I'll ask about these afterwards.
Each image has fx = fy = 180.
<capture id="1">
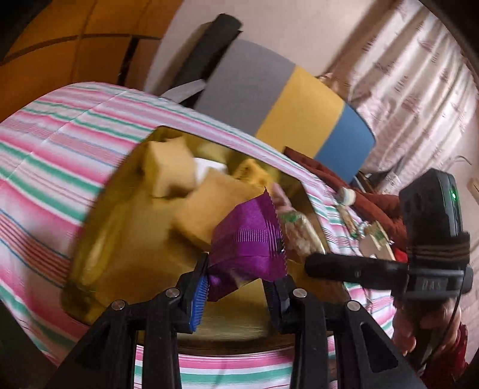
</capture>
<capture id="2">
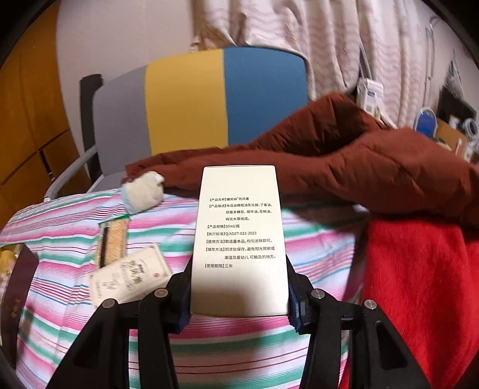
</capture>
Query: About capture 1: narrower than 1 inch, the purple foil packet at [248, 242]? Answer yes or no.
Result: No.
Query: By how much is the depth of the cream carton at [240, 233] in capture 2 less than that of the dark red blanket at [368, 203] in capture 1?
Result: 17.4 inches.
